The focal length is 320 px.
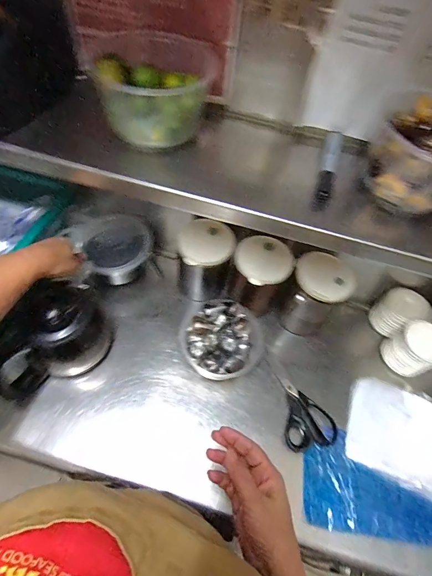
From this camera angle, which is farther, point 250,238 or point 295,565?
point 250,238

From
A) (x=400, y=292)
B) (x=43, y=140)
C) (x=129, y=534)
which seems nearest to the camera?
(x=129, y=534)

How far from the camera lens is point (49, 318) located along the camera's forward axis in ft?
1.558

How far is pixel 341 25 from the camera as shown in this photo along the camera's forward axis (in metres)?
0.329

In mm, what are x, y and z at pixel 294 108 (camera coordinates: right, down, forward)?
(101, -231, 409)

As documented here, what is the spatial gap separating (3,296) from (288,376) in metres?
0.460

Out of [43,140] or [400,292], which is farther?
[400,292]

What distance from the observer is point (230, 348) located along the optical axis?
531 mm

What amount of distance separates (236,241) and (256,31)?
0.299 m

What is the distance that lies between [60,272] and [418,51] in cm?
49.7

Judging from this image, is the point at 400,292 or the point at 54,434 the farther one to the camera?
the point at 400,292

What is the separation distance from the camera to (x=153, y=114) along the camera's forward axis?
356 mm

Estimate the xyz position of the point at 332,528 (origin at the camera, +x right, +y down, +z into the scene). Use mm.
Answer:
(170, 350, 464)

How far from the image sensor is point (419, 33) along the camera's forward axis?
12.92 inches

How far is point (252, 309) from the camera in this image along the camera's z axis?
611 mm

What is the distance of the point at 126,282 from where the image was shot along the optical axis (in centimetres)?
65.3

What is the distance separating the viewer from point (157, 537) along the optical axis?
0.237 meters

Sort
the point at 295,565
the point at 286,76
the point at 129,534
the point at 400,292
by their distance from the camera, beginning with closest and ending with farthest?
1. the point at 129,534
2. the point at 295,565
3. the point at 286,76
4. the point at 400,292

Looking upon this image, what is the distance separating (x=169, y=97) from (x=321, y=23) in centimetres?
17.8

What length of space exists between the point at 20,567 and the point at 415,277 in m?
0.679

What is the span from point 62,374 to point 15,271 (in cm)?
23.6

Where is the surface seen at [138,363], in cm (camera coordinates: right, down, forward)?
(-14.3, 13.8, 58.7)

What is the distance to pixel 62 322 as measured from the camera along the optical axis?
0.476 m
